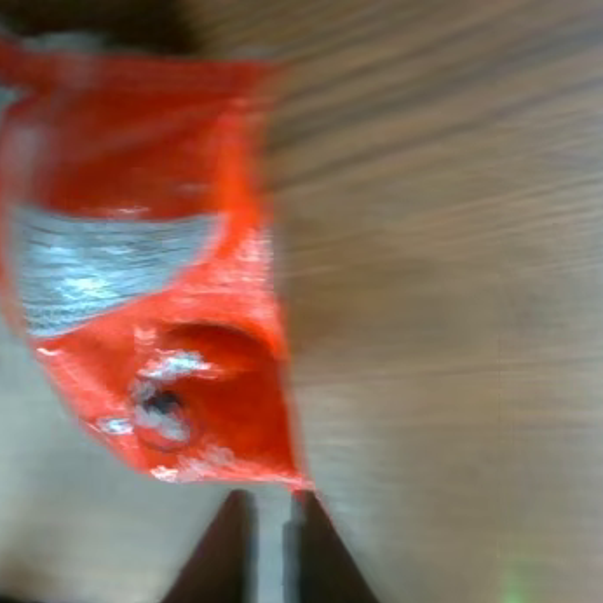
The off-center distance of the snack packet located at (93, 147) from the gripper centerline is 38 mm to the left.
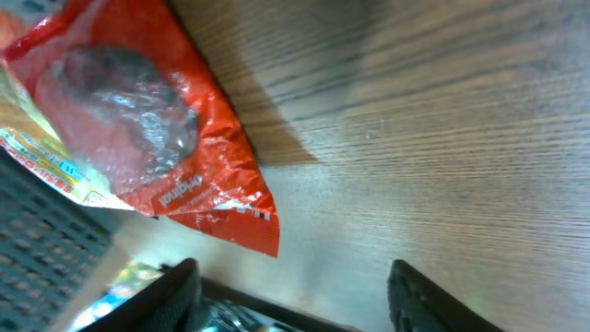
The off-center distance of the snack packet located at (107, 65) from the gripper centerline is 81 mm to the left.
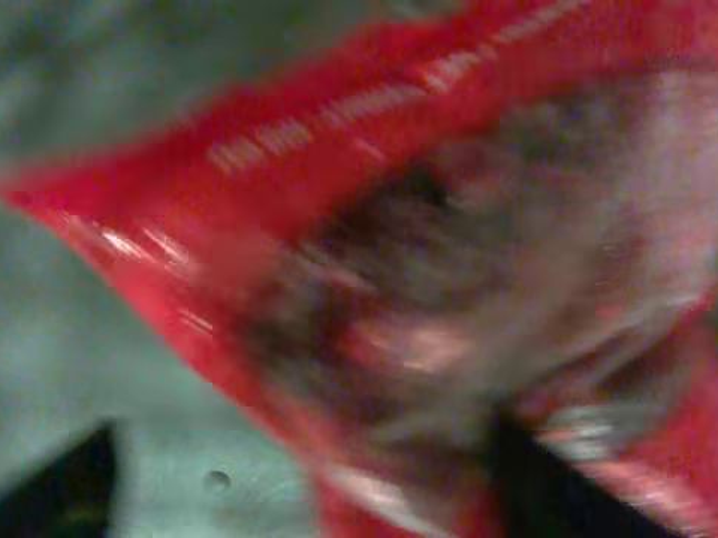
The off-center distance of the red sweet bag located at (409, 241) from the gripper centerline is 23 mm to the right.
